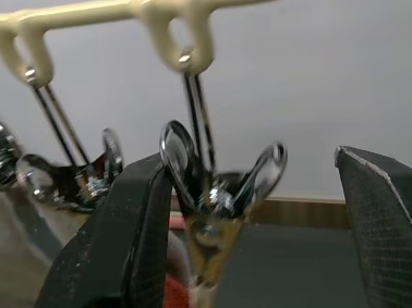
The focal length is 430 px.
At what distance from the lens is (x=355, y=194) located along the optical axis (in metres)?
0.10

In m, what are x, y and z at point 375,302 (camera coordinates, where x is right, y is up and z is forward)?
(0.033, -0.029, 0.085)

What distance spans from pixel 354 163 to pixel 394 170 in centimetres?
1.6

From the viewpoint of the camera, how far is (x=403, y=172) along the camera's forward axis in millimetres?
79

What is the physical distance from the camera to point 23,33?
6.88 inches

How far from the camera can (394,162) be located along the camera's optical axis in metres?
0.09

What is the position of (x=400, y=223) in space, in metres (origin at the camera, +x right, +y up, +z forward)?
(0.033, -0.012, 0.072)

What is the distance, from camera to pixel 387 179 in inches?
3.09

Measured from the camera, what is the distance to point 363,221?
9.2 cm

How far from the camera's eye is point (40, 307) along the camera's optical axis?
6.4cm

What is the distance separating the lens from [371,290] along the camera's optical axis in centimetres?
8.7

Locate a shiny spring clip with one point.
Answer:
[215,216]

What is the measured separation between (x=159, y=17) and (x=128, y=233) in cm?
10.2
